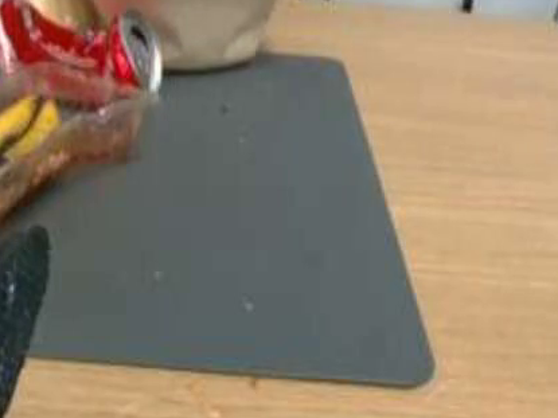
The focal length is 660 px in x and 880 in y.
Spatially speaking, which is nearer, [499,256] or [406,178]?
[499,256]

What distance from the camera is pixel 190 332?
269 mm

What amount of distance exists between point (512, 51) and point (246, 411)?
0.558 m

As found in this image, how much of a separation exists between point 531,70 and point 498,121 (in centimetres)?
15.0

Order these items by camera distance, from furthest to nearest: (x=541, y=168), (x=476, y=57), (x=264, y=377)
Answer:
(x=476, y=57) → (x=541, y=168) → (x=264, y=377)

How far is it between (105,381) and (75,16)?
1.133 ft

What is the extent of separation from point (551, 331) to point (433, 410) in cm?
8.0

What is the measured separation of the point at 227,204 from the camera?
0.363 metres

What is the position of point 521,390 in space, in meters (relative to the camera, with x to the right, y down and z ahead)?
(0.094, 0.053, 0.256)

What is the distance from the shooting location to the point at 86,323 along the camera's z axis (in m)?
0.268

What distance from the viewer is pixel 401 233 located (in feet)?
1.155

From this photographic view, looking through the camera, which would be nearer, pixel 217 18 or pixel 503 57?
pixel 217 18

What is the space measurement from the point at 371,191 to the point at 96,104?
0.179 metres

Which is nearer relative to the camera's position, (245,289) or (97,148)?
(245,289)

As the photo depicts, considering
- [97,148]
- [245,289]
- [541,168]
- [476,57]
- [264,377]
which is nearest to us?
[264,377]

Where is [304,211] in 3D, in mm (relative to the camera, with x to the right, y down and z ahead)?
(13, 2, 364)

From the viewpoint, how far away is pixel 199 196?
366 millimetres

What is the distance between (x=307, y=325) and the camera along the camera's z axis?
0.915ft

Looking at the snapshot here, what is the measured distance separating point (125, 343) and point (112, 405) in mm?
30

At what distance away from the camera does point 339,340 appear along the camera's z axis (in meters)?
0.272

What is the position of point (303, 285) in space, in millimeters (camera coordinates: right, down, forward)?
(11, 27, 303)

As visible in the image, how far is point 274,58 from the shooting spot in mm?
600

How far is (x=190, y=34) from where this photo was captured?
513 mm
